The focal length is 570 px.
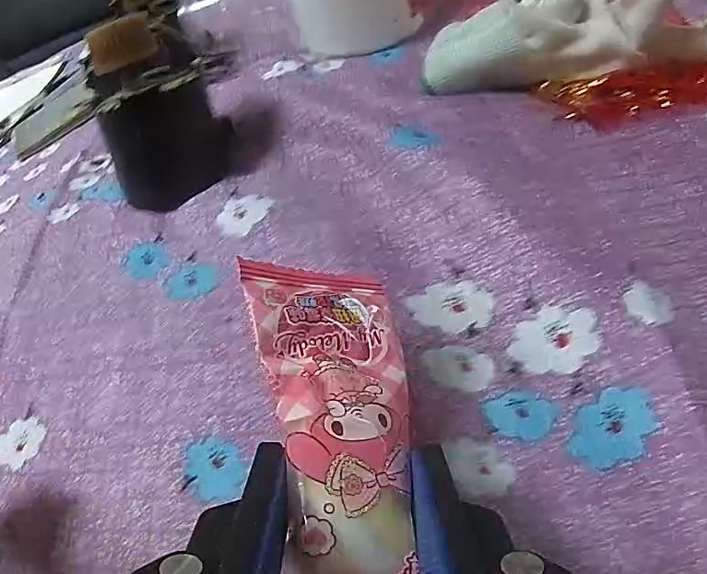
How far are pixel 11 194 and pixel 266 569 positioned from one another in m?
0.36

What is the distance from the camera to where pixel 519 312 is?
0.17 meters

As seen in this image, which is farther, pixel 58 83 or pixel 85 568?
pixel 58 83

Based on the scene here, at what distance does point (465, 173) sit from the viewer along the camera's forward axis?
0.21m

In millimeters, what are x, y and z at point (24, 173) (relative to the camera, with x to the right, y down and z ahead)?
(-238, -85, 358)

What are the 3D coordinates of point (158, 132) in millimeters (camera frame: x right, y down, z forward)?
(-87, -70, 237)

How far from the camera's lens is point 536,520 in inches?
4.92

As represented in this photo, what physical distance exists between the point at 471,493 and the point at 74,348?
0.531ft

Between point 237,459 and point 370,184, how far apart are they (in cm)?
12.0

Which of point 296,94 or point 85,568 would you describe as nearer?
point 85,568

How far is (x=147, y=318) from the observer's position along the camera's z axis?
209 mm

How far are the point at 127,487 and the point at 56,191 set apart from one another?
0.22 metres

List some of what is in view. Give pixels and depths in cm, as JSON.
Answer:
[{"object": "pink snack packet", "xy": [339, 416], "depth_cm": 11.5}]

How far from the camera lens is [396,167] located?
0.741ft

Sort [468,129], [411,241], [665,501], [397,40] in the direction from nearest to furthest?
[665,501] < [411,241] < [468,129] < [397,40]

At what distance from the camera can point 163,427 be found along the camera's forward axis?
0.561 feet

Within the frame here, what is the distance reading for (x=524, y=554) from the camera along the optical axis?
0.254 feet

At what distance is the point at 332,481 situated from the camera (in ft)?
0.35
